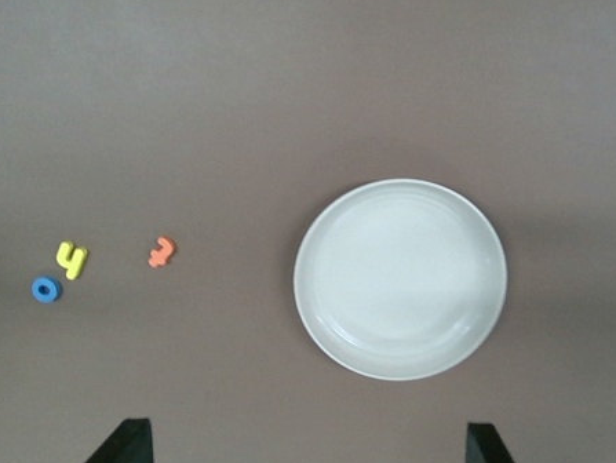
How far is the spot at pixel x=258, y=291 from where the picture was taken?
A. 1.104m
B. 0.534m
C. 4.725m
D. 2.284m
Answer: B. 0.534m
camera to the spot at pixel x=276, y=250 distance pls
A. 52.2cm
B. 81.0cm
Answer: A. 52.2cm
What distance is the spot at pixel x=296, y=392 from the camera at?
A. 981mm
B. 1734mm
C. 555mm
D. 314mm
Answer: C. 555mm
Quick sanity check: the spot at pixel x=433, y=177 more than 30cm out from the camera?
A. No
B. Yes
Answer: B. Yes
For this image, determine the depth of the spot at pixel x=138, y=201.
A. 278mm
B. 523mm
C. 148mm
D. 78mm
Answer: B. 523mm
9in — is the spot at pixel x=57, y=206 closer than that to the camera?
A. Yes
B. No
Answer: B. No
